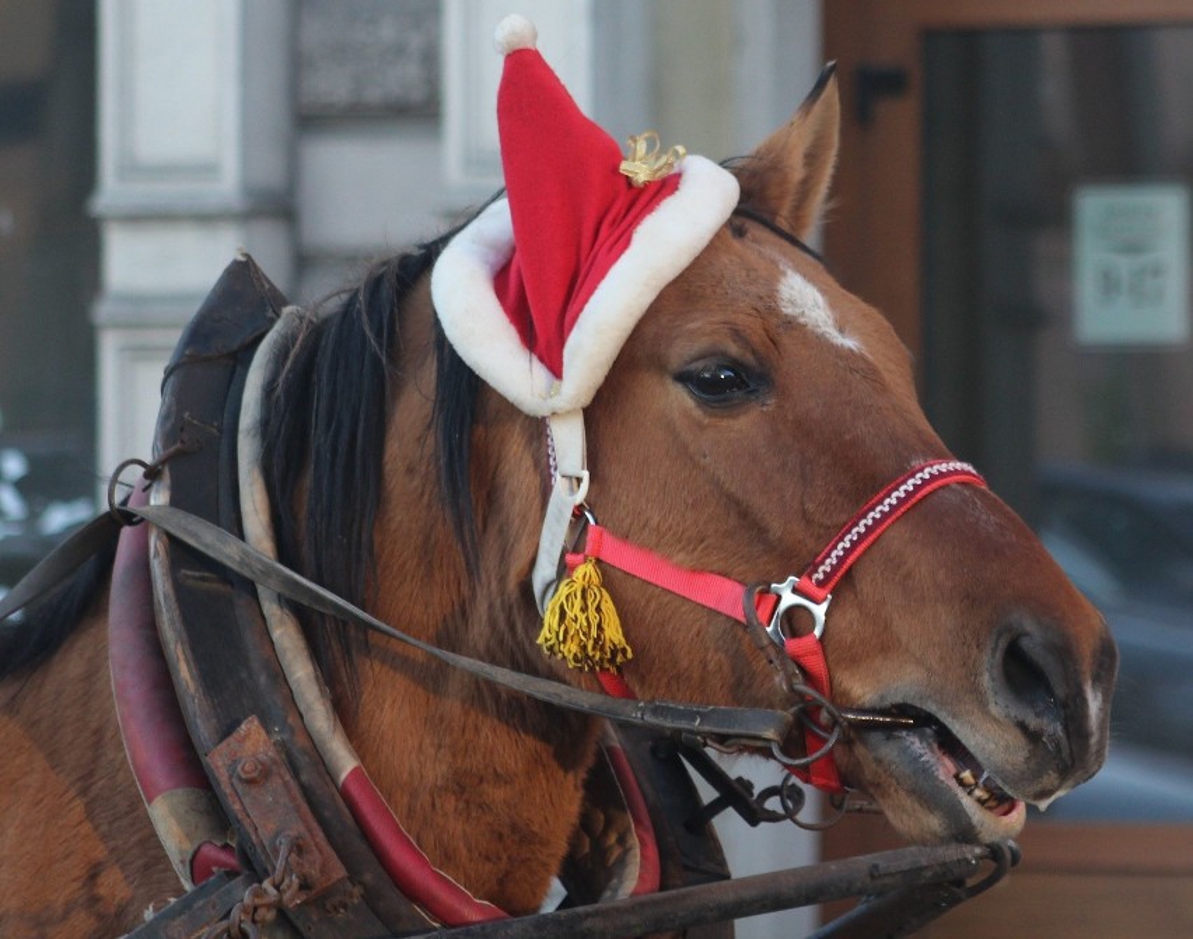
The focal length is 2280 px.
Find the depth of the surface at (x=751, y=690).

1.95 m

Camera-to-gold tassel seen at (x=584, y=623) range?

1.95 m

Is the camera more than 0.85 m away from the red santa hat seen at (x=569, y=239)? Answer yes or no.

yes

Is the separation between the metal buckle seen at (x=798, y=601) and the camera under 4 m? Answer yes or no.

yes

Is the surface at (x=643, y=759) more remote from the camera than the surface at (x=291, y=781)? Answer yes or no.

yes

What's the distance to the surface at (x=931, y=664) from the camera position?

1.86 m

